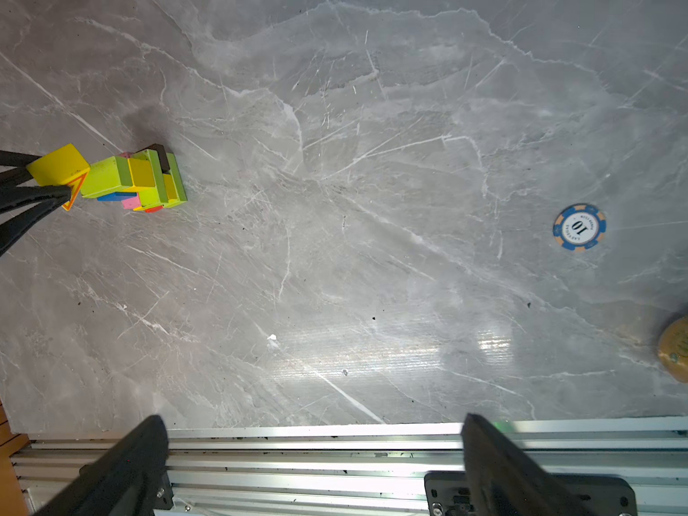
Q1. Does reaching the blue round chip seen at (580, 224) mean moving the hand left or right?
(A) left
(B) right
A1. (B) right

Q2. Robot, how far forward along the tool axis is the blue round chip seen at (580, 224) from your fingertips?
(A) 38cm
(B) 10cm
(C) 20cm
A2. (C) 20cm

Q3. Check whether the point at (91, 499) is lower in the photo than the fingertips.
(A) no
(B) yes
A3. (B) yes

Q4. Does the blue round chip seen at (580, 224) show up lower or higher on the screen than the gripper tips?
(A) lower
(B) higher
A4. (B) higher

